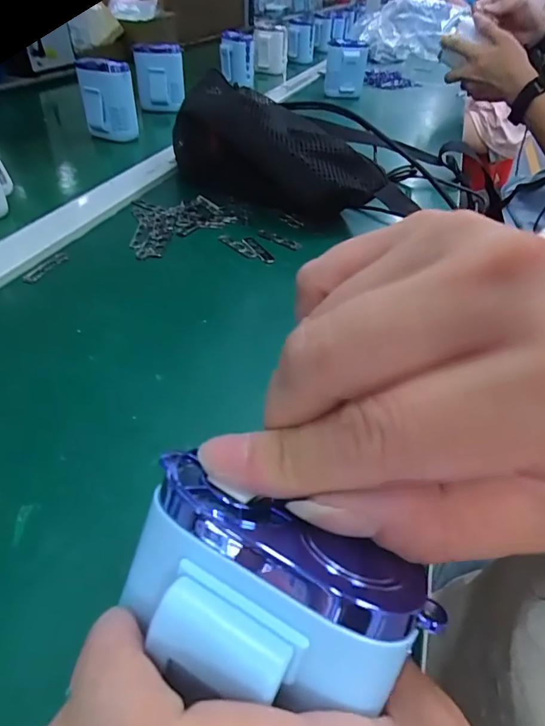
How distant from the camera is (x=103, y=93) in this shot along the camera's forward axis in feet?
1.769

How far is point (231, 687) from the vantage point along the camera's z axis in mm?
84

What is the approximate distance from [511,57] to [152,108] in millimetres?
545

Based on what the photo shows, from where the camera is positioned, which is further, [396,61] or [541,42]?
[396,61]

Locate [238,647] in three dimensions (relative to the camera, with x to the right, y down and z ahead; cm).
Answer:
(-0.7, 5.5, 8.7)

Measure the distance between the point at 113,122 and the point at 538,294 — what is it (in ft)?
1.979

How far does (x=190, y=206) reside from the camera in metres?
0.418

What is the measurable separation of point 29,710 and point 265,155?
72.1 centimetres

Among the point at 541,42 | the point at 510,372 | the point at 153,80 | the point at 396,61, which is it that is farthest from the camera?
the point at 396,61

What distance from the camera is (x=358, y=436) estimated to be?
94 millimetres

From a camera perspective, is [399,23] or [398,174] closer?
[398,174]

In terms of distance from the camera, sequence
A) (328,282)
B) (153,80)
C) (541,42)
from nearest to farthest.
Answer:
(328,282), (153,80), (541,42)

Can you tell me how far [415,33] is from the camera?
45.79 inches

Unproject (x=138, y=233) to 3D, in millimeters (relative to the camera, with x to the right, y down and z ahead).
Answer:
(-111, -107, 374)

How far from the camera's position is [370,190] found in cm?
37.8

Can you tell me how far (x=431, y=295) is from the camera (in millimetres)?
92

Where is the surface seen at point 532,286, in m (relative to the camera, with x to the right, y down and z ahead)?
(0.049, -0.014, 0.085)

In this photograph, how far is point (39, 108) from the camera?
2.694ft

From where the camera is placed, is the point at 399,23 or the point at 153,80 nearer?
the point at 153,80

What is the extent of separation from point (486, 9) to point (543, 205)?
0.312 metres

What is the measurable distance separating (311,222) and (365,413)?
13.38 inches

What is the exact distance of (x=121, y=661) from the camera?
0.277 feet

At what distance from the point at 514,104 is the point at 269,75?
1.766 ft
